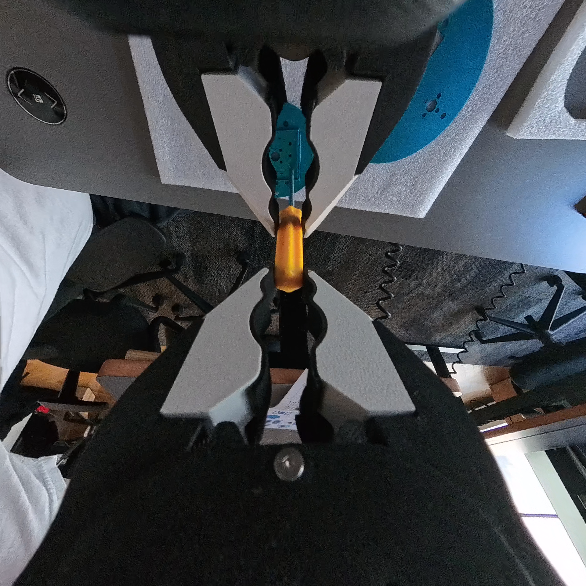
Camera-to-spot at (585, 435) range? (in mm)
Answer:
1169
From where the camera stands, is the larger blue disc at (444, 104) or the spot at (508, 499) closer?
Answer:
spot at (508, 499)
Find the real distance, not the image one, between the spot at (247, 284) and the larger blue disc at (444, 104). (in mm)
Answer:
222
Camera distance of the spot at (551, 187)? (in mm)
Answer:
264
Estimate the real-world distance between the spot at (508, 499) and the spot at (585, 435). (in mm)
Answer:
1866
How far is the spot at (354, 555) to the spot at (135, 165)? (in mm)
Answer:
290
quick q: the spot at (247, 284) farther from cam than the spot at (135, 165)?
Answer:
no
